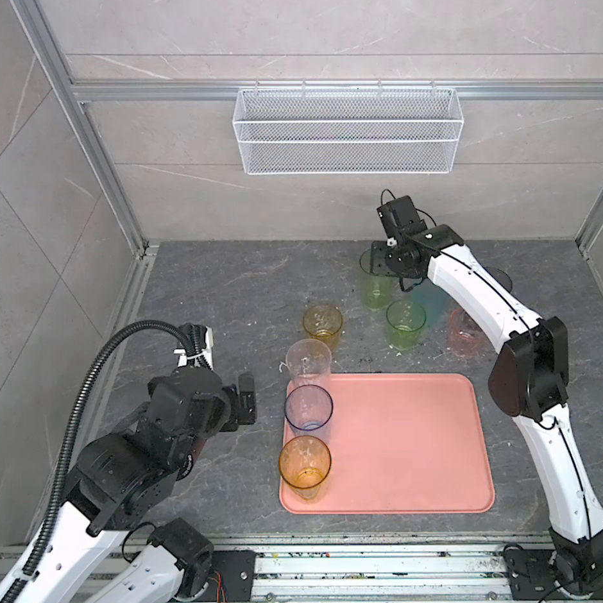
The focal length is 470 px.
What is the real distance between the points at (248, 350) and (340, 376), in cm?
21.0
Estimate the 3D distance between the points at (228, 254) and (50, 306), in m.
0.43
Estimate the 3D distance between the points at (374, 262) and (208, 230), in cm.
54.6
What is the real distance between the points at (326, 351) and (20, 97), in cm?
70.7
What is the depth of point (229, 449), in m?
0.89
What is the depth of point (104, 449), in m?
0.46
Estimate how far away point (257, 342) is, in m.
1.04
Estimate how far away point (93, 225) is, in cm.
104.5
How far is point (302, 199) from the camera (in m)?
1.17
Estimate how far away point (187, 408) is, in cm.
49.0
